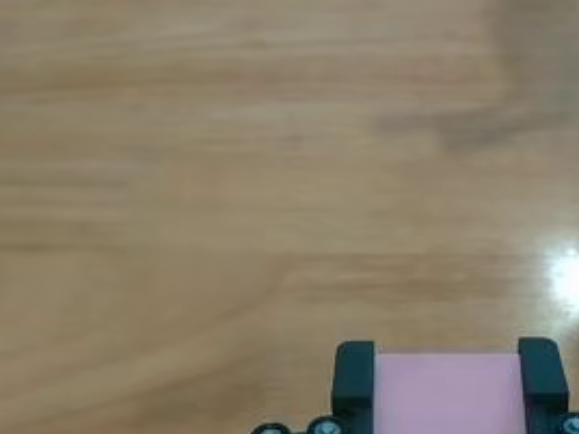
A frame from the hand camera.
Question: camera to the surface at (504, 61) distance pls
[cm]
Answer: 35.4 centimetres

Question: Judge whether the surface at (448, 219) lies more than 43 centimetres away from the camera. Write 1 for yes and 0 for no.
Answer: 0

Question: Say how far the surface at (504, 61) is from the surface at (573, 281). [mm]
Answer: 112 millimetres

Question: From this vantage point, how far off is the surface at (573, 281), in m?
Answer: 0.287 metres

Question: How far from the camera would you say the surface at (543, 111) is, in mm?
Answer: 334 millimetres

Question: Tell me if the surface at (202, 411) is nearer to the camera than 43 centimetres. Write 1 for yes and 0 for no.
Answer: 1

